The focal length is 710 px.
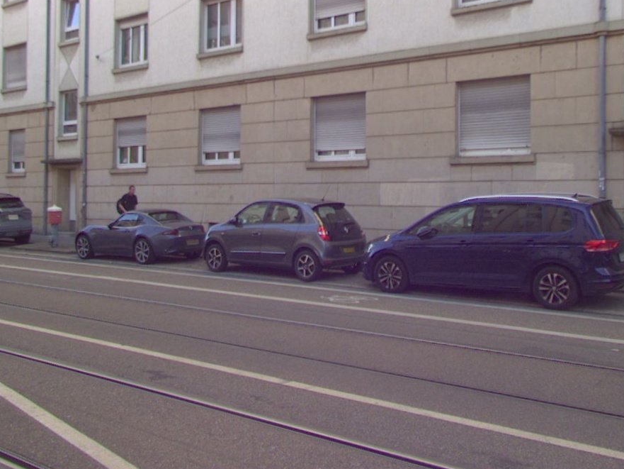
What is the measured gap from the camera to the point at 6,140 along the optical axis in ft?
89.3

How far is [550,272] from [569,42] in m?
5.75

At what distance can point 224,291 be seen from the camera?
11.7 meters

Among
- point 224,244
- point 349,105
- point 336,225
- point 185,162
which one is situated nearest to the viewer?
point 336,225

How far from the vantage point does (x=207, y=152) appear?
20631 mm

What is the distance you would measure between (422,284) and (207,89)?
1094 centimetres

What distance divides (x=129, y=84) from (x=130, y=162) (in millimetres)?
2490

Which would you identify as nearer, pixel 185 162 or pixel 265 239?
pixel 265 239

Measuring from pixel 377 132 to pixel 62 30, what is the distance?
14.3 meters

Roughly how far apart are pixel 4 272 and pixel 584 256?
11213 millimetres

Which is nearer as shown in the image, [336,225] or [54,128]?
[336,225]

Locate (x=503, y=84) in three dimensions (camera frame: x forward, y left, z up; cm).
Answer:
(1501, -413, 314)

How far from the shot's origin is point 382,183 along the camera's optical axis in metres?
16.8

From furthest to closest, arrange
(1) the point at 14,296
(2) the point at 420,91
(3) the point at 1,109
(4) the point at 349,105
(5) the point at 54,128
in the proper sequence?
(3) the point at 1,109 > (5) the point at 54,128 > (4) the point at 349,105 > (2) the point at 420,91 > (1) the point at 14,296

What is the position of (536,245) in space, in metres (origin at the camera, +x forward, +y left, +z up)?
(10.47, -3.30, -0.15)

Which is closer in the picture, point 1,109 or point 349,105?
point 349,105

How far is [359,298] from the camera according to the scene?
37.0ft

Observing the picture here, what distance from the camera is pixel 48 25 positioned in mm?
25310

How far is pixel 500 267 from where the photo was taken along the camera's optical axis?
10780 millimetres

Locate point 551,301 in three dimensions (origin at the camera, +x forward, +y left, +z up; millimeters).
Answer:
(10481, -3499, -947)

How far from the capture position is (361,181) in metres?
17.1

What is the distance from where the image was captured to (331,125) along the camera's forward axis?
17.9 meters

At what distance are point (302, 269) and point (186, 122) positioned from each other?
355 inches
